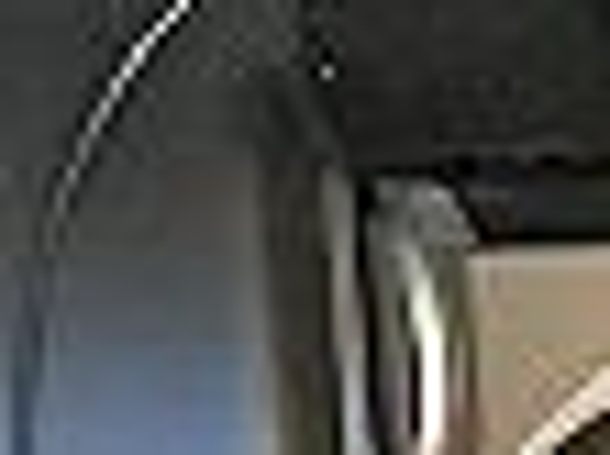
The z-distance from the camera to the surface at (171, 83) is 0.420m.
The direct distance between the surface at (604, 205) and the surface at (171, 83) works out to 0.183m.
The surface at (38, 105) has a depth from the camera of 0.404m.
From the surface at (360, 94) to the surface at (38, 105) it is 0.147m.
